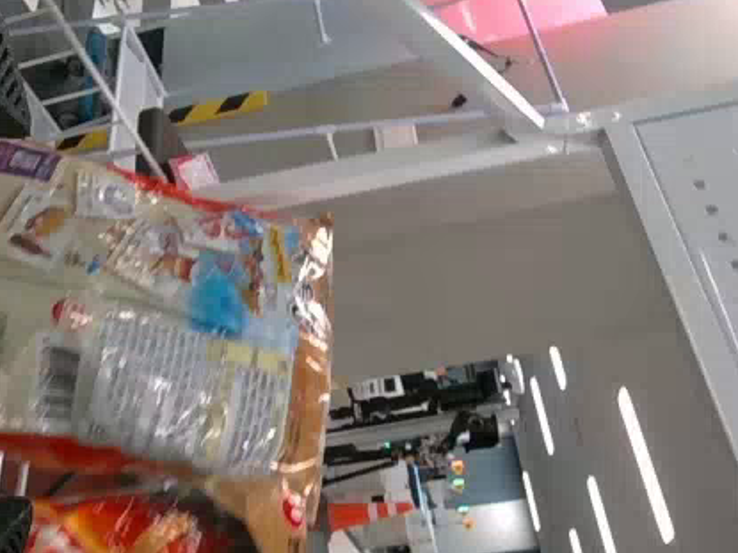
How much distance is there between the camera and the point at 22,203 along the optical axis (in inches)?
11.73

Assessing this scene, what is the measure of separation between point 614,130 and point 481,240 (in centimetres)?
150.3

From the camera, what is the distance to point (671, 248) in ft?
1.103

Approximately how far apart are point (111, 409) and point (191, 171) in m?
1.081

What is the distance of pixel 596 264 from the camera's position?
1.984 m

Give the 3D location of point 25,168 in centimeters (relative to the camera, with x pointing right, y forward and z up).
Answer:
(-15.5, 30.7, 4.9)

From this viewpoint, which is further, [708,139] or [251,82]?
[251,82]

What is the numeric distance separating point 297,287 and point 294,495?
0.105 m

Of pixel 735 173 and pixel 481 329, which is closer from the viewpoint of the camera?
pixel 735 173

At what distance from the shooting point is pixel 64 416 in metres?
0.277

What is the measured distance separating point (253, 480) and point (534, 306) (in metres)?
1.921

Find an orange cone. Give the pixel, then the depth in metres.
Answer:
(370, 514), 5.888 metres

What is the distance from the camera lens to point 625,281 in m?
2.069

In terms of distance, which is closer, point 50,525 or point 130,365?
point 50,525

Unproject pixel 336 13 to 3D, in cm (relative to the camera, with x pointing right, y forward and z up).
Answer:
(-10.8, 230.9, 85.2)

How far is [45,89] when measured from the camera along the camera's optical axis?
2350 millimetres

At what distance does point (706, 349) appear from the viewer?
30.6 centimetres

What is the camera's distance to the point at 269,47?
2.302 m
